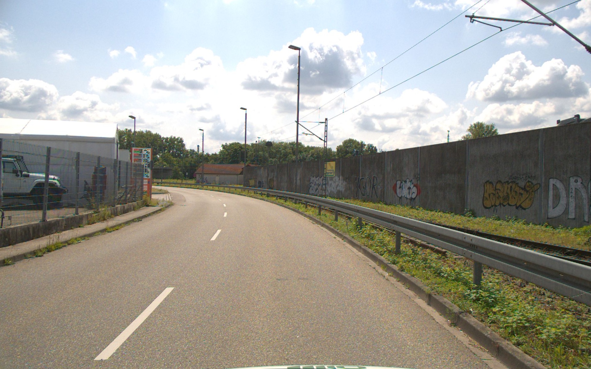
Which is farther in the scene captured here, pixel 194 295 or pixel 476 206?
pixel 476 206

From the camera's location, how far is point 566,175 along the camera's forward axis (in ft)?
66.0

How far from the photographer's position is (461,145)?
28.0m

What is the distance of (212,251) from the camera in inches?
411

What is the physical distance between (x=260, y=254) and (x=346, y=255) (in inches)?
67.5

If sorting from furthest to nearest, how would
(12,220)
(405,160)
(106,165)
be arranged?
(405,160) > (106,165) > (12,220)

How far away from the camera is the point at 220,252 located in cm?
1036

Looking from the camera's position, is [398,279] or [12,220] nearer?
[398,279]

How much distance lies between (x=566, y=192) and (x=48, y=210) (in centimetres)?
1874

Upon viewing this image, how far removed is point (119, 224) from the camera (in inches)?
648

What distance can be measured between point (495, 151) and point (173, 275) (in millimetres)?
20878

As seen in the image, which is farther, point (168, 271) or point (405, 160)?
point (405, 160)

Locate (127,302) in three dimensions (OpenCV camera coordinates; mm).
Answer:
(-2153, 1441, 6202)

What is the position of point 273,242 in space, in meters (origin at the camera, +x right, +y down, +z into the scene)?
(-0.66, 1.42, 12.16)

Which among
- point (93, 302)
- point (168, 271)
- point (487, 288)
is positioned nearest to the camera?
point (487, 288)

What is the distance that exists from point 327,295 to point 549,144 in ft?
58.8

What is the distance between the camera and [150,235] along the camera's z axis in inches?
536

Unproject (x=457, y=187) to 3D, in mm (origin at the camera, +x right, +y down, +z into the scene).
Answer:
(8951, 345, 28325)

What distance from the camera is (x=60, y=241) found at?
1174cm

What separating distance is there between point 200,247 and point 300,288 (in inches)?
188

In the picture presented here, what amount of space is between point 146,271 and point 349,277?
10.9 ft

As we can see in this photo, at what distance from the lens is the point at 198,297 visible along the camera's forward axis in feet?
20.8

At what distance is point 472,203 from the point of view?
26808 mm
